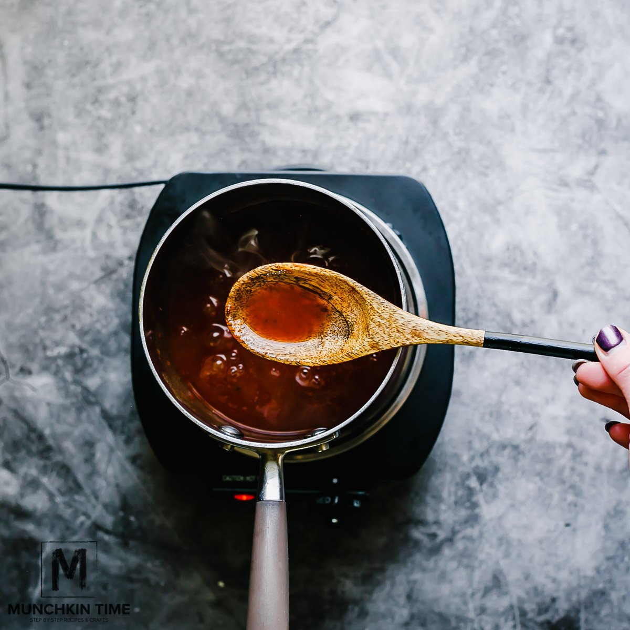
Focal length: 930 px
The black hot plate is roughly 24cm across.
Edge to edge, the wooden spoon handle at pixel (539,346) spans 1cm.
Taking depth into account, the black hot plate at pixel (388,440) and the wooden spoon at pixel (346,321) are 11cm apart.
